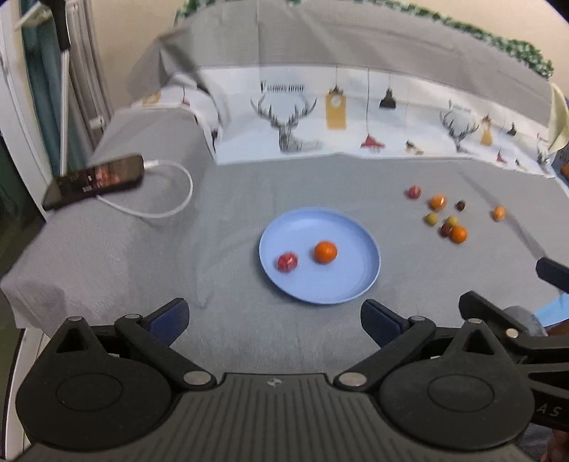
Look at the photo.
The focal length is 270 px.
To slide the phone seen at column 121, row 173 away from the red fruit seen at column 287, row 262, which way should I push it, right or left, from the camera's view?
[A] left
[B] right
Answer: A
If a tracker's offset is estimated x minus true x (rightward positive), and it put the estimate on the orange seen at column 324, row 252 when the truth was the phone, is the offset positive or negative?
[A] negative
[B] positive
Answer: B
